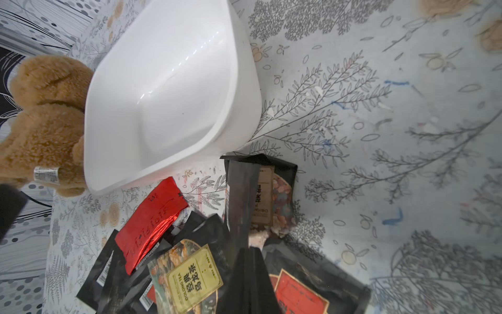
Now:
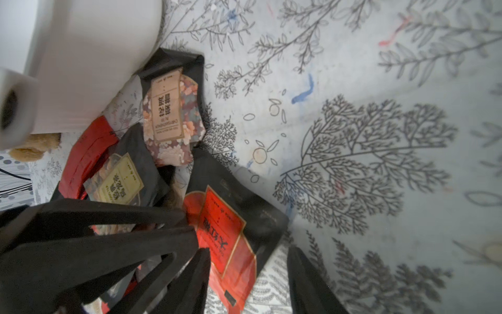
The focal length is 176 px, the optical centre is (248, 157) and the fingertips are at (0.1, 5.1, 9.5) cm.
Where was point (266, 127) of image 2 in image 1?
[356, 236]
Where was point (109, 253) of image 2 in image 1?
out of view
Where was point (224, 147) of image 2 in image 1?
[311, 240]
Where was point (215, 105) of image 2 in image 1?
[303, 203]
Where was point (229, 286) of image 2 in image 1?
out of view
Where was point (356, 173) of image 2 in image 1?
[444, 295]
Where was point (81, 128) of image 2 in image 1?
[147, 184]
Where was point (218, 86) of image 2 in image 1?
[309, 190]
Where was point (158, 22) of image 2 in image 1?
[256, 127]
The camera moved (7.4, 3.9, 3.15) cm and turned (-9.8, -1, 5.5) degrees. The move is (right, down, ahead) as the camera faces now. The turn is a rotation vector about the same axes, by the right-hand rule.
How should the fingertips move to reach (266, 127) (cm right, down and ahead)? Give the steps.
In image 1: (356, 236)
Lens distortion: small
Corrected for the turn = (356, 236) rotated by (9.8, 1, -5.5) degrees = (360, 193)
Disparity in x = 360 − 266 = 94 px
Pixels from centre = 360 − 248 = 112 px
Depth = (focal length × move right − pixels from centre × move ahead) / disparity = (176 × 7.4 − 112 × 3.15) / 94 = (1302.4 − 352.8) / 94 = 949.6 / 94 = 10.1 cm
Right of the camera = (x − centre x) × depth / focal length = (266 − 248) × 10.1 / 176 = 1.0 cm
Down from the camera = (y − centre y) × depth / focal length = (127 − 157) × 10.1 / 176 = -1.7 cm
From the fingertips = (right, down, depth) − fingertips = (1.0, -1.7, 10.1) − (0.1, 5.1, 9.5) = (0.9, -6.8, 0.6) cm
Would the fingertips close on that exact spot? no
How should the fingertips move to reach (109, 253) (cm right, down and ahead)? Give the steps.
In image 1: out of view, so can't triangulate
Depth by eye ≈ 8.0 cm
Right of the camera ≈ -6.4 cm
Down from the camera ≈ 4.1 cm
From the fingertips = (right, down, depth) − fingertips = (-6.4, 4.1, 8.0) − (0.1, 5.1, 9.5) = (-6.5, -1.0, -1.5) cm
Would the fingertips close on that exact spot? no
